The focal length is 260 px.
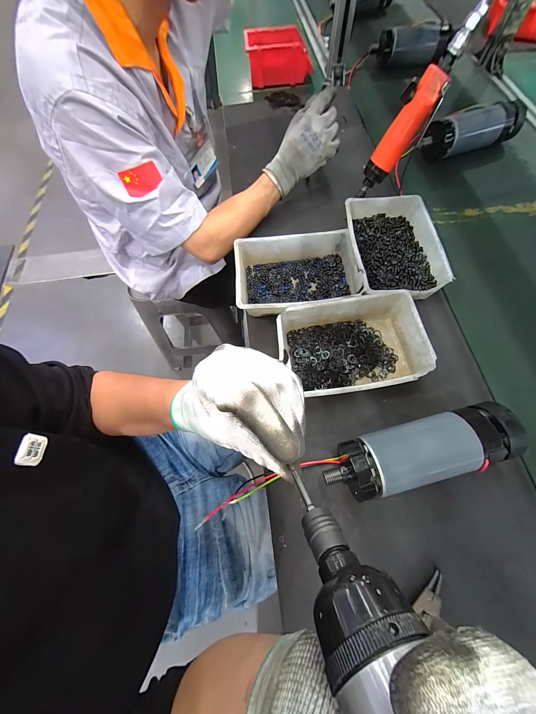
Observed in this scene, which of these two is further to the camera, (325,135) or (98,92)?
(325,135)

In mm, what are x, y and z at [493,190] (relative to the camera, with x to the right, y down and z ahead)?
(514, -373, 596)

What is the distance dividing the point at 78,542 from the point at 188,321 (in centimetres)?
120.9

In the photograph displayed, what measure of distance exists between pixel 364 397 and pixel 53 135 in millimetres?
606

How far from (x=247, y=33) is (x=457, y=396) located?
42.97 inches

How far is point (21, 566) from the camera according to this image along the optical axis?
193mm

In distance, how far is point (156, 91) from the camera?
45.6 cm

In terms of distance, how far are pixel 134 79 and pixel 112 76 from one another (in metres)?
0.052

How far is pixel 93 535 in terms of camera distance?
0.871ft

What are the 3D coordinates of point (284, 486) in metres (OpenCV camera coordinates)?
(0.024, 0.176, 0.342)

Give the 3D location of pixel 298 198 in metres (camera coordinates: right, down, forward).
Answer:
(0.071, -0.351, 0.597)

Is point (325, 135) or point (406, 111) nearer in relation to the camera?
point (406, 111)

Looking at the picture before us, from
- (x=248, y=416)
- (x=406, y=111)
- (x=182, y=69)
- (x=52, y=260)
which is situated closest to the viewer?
(x=248, y=416)

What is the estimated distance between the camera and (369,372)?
1.312ft

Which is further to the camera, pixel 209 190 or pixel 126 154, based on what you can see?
pixel 209 190

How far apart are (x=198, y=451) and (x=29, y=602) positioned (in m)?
0.314

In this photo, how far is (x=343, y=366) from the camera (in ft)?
1.314

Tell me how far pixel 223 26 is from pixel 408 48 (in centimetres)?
60.5

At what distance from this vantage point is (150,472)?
1.332 ft

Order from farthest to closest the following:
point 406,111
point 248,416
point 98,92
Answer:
point 406,111
point 98,92
point 248,416

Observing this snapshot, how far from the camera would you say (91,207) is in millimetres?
553

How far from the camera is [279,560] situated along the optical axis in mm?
310

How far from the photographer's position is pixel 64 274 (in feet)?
5.185
